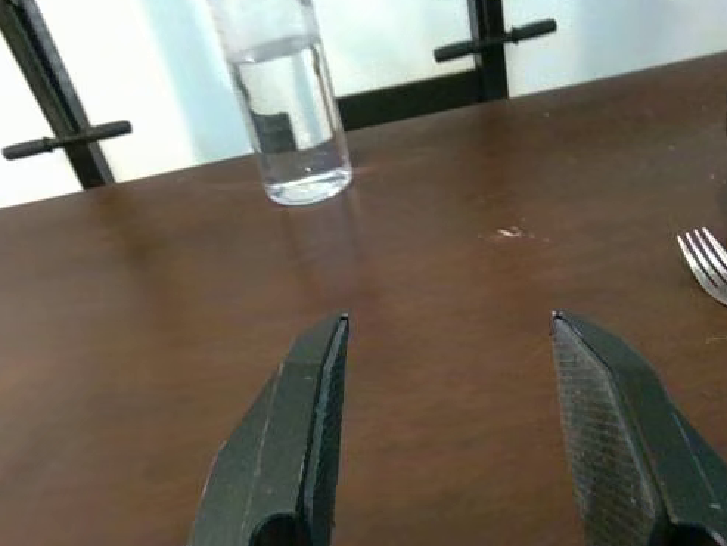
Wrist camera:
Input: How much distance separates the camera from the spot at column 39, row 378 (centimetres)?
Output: Approx. 35.3 centimetres
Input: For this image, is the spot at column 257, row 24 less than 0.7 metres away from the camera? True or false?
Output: True
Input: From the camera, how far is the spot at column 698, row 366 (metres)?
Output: Approx. 0.242 metres
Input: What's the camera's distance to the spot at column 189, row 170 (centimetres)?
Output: Approx. 58.8 centimetres
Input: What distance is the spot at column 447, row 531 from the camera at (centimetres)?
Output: Approx. 20.8 centimetres
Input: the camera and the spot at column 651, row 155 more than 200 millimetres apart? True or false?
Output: True
